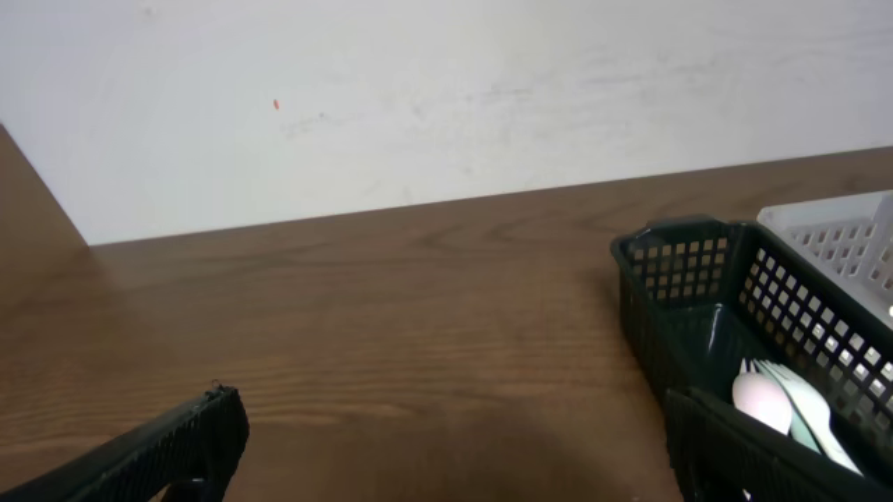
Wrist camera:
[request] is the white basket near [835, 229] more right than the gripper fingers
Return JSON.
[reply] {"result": true}
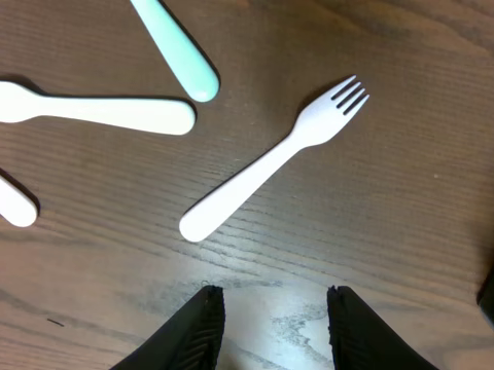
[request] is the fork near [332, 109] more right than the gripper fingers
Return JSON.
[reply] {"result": true}
